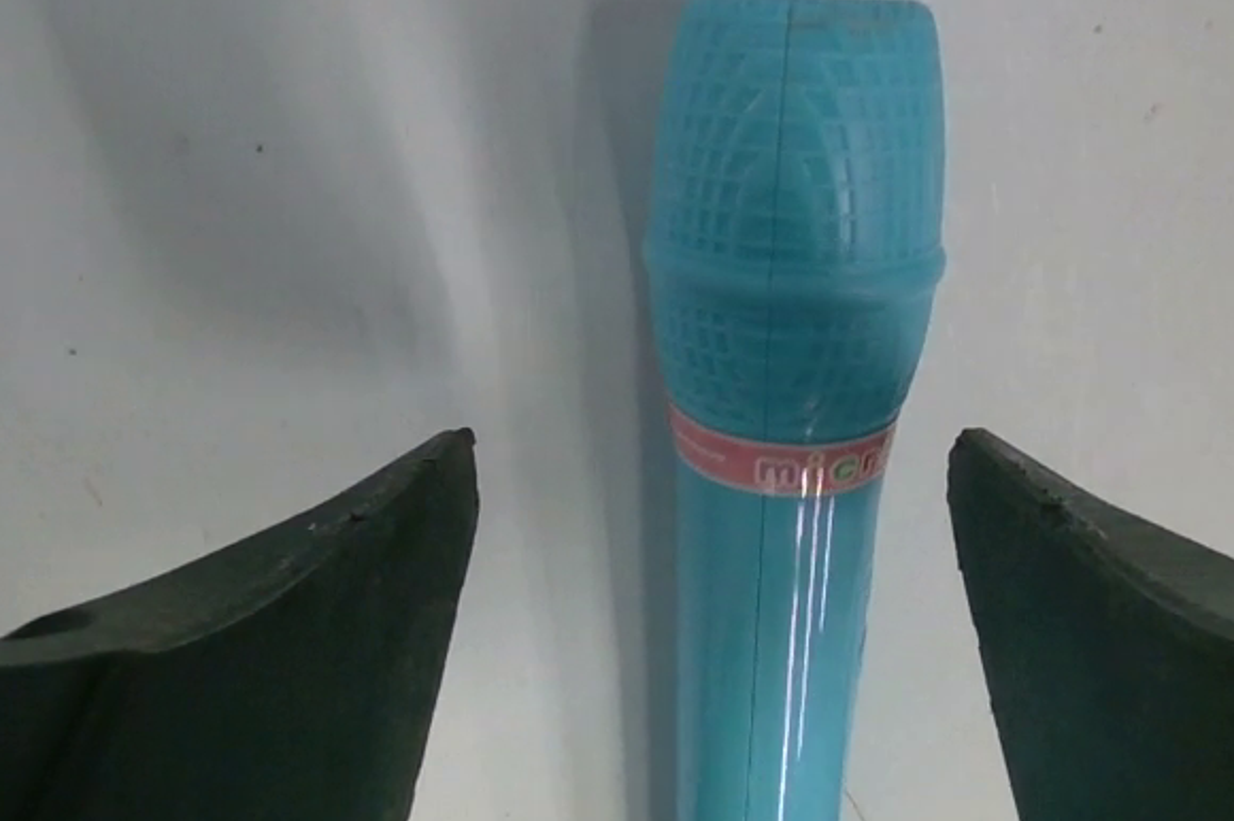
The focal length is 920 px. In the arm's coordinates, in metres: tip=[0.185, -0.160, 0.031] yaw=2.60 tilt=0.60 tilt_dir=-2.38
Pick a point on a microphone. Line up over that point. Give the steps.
Microphone: pixel (792, 228)
Spot straight below the gripper: (711, 458)
Offset right in the image ≈ 0.007 m
Offset up in the image ≈ 0.040 m
Image right, in the arm's axes = (cos(yaw), sin(yaw)) = (cos(2.60), sin(2.60)) = (-0.857, 0.516)
Image up, in the arm's axes = (-sin(yaw), cos(yaw)) = (-0.516, -0.857)
Move = offset right × image right + offset up × image up = 0.007 × (-0.857, 0.516) + 0.040 × (-0.516, -0.857) = (-0.027, -0.031) m
Goal = tip + move = (0.185, -0.160) + (-0.027, -0.031) = (0.158, -0.191) m
Distance to move = √((-0.027)² + (-0.031)²) = 0.041 m
Lined up before moving (within 0.02 m)? 0.041 ≥ 0.02, so no
